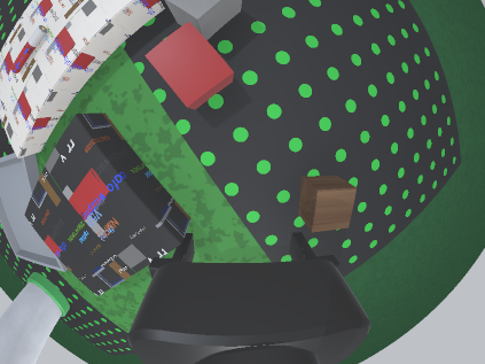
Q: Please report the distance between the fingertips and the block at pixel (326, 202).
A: Close to 6.9 cm.
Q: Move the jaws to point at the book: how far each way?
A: Shift 11.6 cm to the left and 15.1 cm up.
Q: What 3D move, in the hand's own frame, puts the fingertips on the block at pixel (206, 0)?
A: The block at pixel (206, 0) is 2.2 cm to the left, 16.0 cm up and 2.9 cm back.
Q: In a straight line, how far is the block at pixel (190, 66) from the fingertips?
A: My estimate: 12.6 cm.
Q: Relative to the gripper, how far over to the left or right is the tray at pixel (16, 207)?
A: From here, 28.8 cm to the left.
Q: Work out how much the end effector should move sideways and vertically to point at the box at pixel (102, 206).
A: 9.3 cm to the left and 4.1 cm up, roughly.
